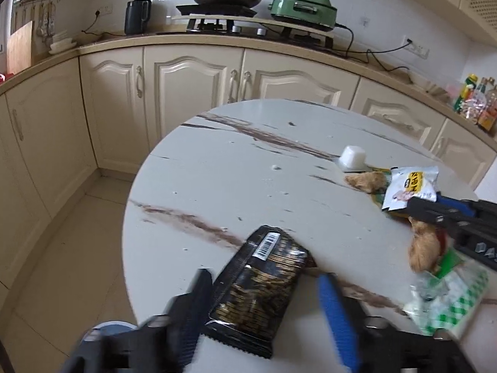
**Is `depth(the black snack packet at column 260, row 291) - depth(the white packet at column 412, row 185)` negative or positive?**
negative

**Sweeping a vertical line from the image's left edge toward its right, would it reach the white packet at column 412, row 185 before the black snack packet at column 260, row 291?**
no

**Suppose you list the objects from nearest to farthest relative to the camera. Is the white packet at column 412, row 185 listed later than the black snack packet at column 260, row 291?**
yes

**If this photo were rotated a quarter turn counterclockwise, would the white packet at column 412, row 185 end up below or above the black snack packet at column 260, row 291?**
above

